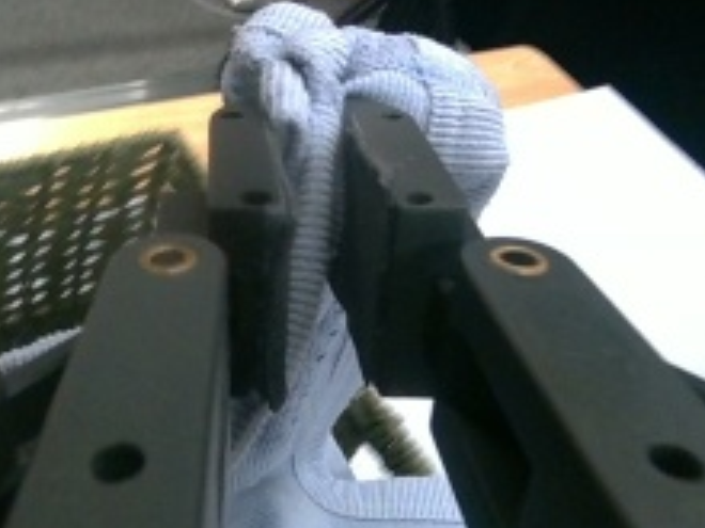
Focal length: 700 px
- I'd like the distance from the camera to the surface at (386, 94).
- ~11.2 cm.
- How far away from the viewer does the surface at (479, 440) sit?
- ~8.3 cm.
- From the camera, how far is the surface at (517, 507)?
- ~7.6 cm.
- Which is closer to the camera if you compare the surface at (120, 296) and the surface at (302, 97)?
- The surface at (120, 296).
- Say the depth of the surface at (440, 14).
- ~172.3 cm.
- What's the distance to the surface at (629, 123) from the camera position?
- ~75.9 cm.
